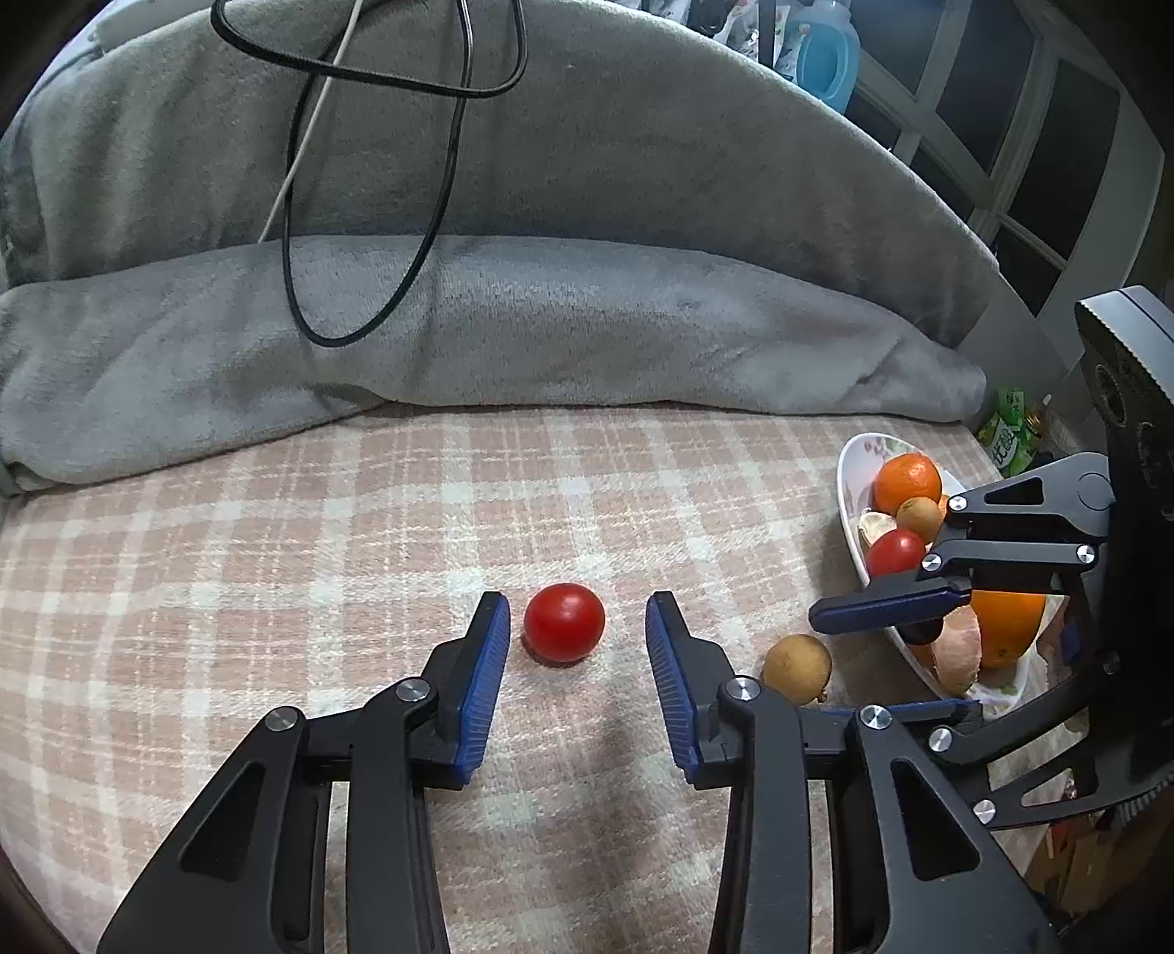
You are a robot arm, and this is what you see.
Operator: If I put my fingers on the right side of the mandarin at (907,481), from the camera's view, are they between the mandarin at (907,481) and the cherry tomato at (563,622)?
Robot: no
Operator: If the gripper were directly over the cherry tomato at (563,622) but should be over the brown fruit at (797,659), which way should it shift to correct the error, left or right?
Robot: right
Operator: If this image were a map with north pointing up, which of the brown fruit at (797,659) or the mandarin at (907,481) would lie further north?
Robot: the mandarin
